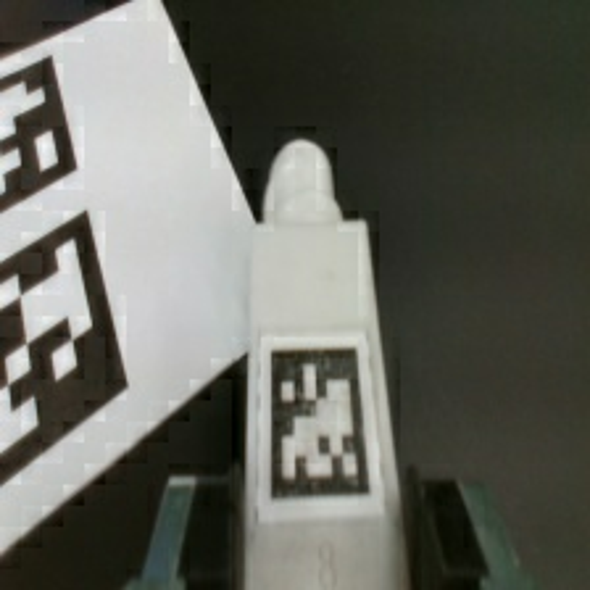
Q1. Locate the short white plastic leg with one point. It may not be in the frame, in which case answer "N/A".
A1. (312, 264)

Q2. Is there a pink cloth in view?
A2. Nope

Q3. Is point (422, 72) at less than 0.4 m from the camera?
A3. Yep

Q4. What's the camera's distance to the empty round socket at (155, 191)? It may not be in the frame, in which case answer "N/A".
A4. N/A

